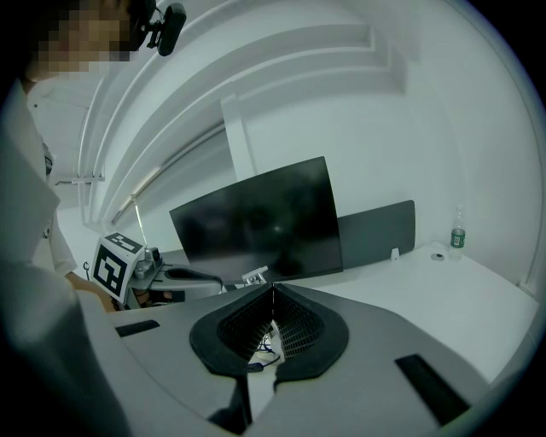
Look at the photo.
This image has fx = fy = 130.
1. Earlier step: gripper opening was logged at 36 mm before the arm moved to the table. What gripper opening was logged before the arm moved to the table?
The gripper opening was logged at 36 mm.
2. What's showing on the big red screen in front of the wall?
The big screen is black, not red, and it looks switched off.
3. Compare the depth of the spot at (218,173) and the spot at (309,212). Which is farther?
The spot at (218,173)
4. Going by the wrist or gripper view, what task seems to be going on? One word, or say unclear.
Unclear
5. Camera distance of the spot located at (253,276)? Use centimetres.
25.0 cm
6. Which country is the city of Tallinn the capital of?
Tallinn is the capital of Estonia.
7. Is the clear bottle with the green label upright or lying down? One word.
Upright
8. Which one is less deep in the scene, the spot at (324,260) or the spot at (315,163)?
The spot at (315,163)
